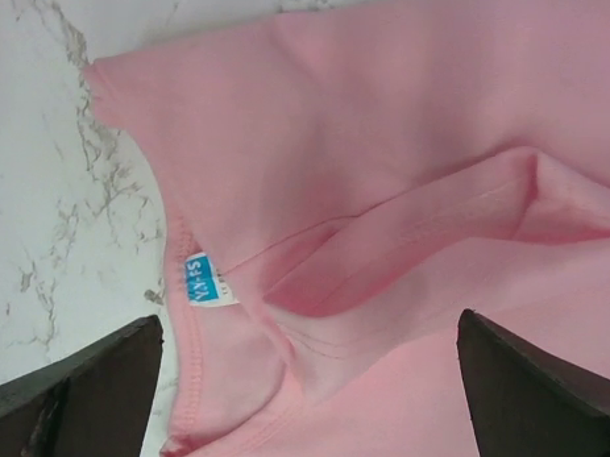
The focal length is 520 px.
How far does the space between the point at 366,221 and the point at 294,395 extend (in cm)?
9.3

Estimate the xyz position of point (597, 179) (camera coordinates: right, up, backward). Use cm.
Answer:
(11.2, 1.9, -19.6)

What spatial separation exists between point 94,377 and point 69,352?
19.2 centimetres

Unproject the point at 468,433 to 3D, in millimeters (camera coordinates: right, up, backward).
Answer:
(75, -95, -230)

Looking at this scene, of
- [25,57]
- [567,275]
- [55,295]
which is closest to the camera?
[567,275]

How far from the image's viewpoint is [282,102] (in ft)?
0.712

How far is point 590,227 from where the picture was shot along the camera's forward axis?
19.6 centimetres

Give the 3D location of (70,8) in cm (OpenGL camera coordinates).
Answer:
(-10.1, 9.5, -22.9)

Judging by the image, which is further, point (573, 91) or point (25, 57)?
point (25, 57)

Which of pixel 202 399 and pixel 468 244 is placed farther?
pixel 202 399

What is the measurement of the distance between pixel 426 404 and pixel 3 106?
0.792 feet

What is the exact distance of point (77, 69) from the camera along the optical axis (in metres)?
0.234

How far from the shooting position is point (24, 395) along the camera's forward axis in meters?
0.087

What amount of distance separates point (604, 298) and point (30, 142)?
0.263m

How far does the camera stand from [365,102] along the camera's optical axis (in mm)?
210

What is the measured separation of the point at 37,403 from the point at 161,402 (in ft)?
0.636

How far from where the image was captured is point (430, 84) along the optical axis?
0.665 feet

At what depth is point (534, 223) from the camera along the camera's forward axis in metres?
0.203

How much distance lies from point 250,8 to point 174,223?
9.8 centimetres

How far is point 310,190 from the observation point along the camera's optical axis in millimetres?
222

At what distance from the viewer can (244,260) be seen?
0.234 metres

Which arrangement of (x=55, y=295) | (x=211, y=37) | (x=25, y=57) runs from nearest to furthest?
(x=211, y=37) < (x=25, y=57) < (x=55, y=295)

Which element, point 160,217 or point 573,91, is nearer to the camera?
point 573,91
